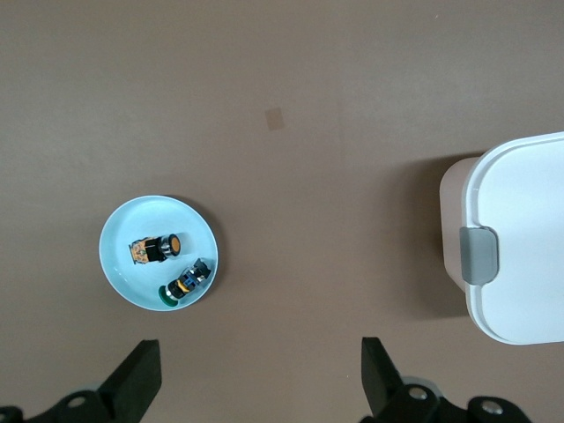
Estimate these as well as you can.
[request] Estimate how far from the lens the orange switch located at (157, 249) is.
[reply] 0.509 m
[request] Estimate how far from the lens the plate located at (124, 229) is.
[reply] 0.534 m
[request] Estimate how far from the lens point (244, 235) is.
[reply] 0.530 m
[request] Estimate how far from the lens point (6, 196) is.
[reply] 0.533 m
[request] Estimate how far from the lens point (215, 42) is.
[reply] 0.481 m
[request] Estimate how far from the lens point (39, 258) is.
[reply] 0.550 m
